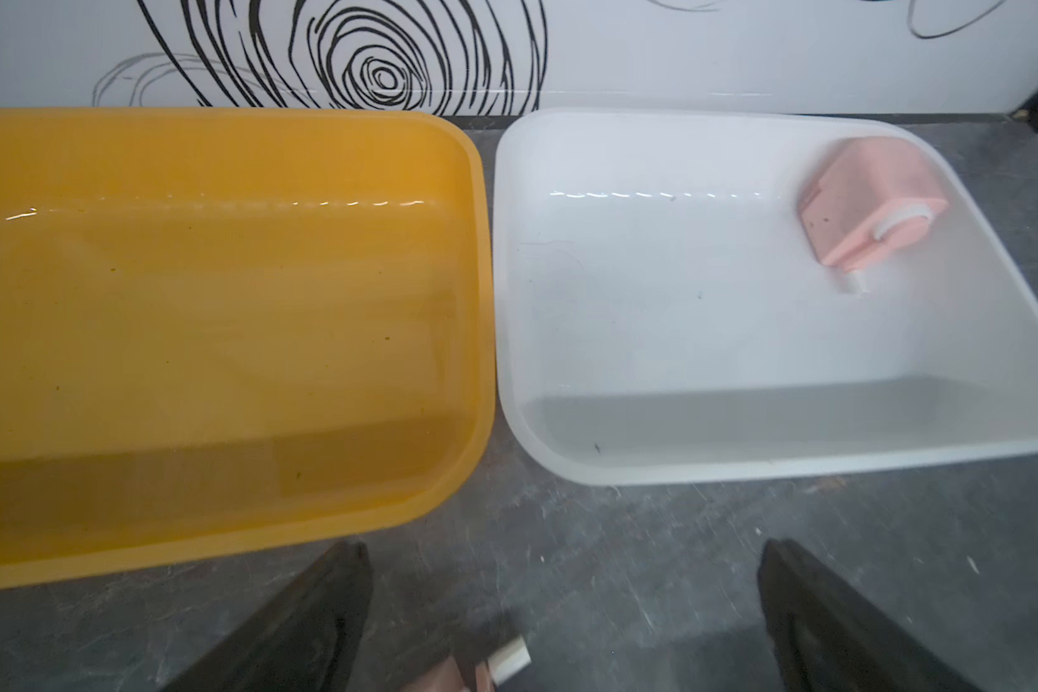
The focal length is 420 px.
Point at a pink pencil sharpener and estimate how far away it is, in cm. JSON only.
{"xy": [874, 200], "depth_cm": 30.3}
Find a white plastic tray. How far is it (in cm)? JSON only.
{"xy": [693, 355], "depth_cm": 31.2}
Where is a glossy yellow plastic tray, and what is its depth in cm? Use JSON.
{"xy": [228, 305], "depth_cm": 28.8}
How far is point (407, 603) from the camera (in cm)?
23.1
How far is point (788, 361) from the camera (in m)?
0.32
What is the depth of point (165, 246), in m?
0.30
